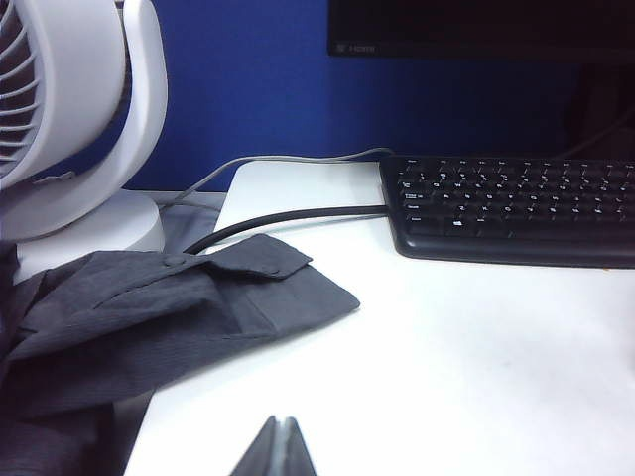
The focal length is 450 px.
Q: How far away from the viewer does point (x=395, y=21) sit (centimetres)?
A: Roughly 37.3 cm.
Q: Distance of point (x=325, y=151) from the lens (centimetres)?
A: Point (x=325, y=151) sits about 57.0 cm away.
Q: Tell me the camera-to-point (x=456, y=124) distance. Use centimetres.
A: That's 55.3 cm.
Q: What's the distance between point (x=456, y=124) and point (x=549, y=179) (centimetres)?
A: Somewhere around 16.9 cm.
